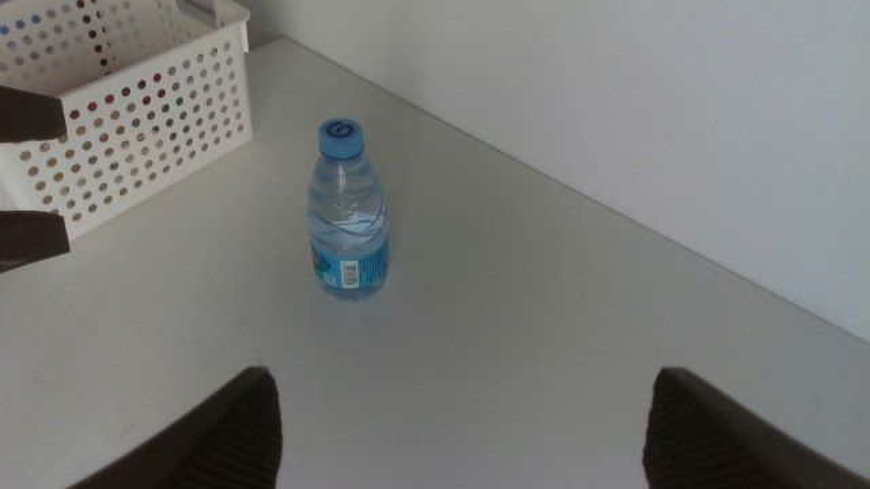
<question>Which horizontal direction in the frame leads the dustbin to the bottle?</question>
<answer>Right.</answer>
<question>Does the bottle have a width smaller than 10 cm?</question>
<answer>Yep.</answer>
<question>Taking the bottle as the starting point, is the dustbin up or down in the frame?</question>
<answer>Up.</answer>
